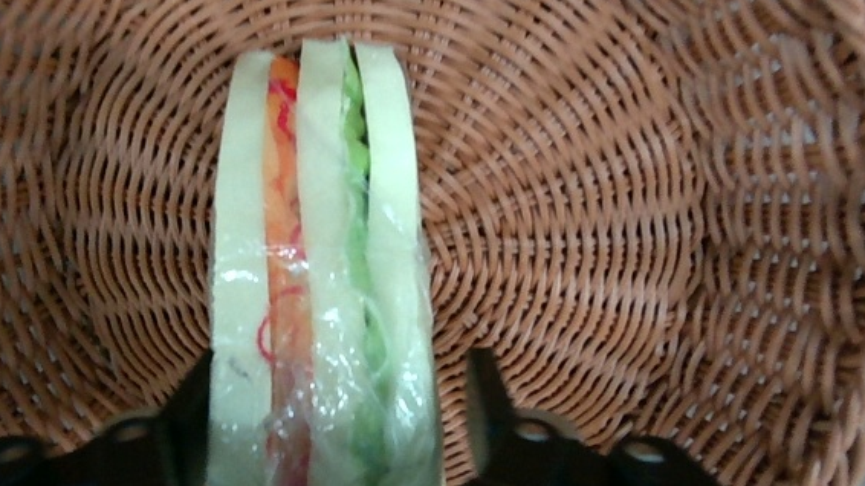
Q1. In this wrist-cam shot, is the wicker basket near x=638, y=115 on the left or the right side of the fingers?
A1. right

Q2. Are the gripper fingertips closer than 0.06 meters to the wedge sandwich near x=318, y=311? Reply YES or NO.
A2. YES.

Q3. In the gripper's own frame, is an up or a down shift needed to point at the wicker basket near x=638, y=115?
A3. up

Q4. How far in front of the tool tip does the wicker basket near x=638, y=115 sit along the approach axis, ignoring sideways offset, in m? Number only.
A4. 0.029

